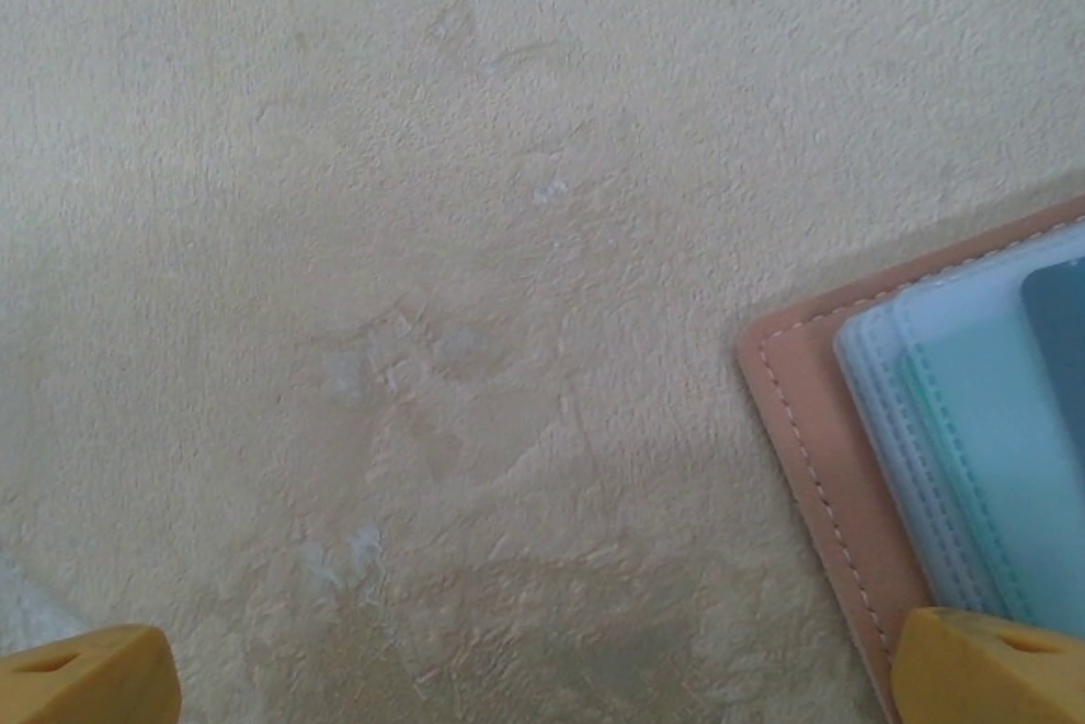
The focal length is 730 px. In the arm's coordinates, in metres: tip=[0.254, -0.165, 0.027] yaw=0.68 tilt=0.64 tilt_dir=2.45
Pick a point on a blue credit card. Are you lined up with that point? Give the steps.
Blue credit card: pixel (1072, 300)
Going straight down, the gripper lands at: (540, 632)
Gap right in the picture ≈ 0.069 m
Gap up in the picture ≈ 0.044 m
Picture right, in the arm's axes = (cos(yaw), sin(yaw)) = (cos(0.68), sin(0.68)) = (0.778, 0.629)
Picture up, in the arm's axes = (-sin(yaw), cos(yaw)) = (-0.629, 0.778)
Move = gap right × picture right + gap up × picture up = 0.069 × (0.778, 0.629) + 0.044 × (-0.629, 0.778) = (0.026, 0.078) m
Goal = tip + move = (0.254, -0.165) + (0.026, 0.078) = (0.280, -0.087) m
Distance to move = √(0.026² + 0.078²) = 0.082 m
Lined up (within 0.02 m)? 0.082 ≥ 0.02, so no
